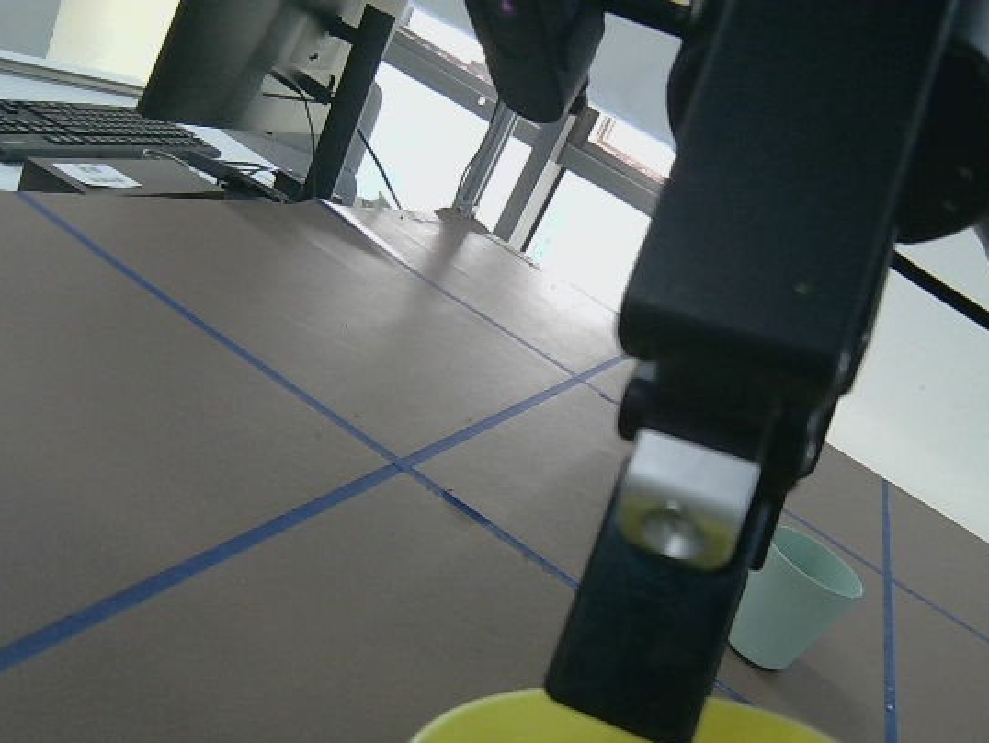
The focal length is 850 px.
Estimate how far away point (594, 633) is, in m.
0.14
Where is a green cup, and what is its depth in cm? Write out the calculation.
Pixel: (804, 587)
Edges: (758, 663), (827, 549)
Apparent size = sqrt((827 - 758)^2 + (663 - 549)^2) = 133 px
Physical size: about 10.0 cm
Depth = focal length * physical size / apparent size = 850 * 10.0 / 133 = 63.9 cm
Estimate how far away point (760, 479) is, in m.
0.13
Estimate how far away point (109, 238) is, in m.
0.70
